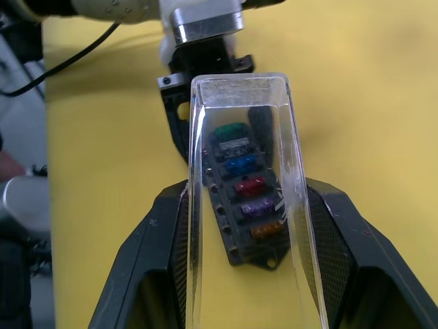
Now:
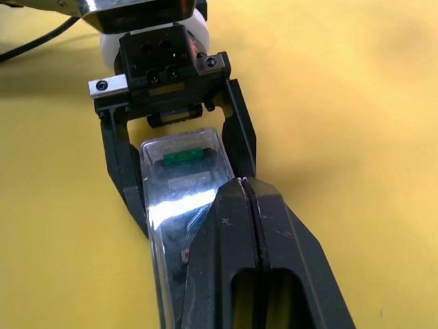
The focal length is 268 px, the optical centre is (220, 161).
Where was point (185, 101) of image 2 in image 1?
hidden
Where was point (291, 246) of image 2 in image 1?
on the gripper
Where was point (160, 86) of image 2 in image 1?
hidden
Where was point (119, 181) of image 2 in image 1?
[179, 146]
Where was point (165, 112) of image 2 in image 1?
hidden
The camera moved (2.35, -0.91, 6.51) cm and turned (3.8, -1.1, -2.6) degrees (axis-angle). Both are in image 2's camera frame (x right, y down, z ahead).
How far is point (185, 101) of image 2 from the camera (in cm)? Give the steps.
In image 1: hidden, so can't triangulate
Depth: about 15.7 cm
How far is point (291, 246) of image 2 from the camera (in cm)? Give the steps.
In image 1: it moves with the camera, so can't triangulate
Depth: about 6.2 cm
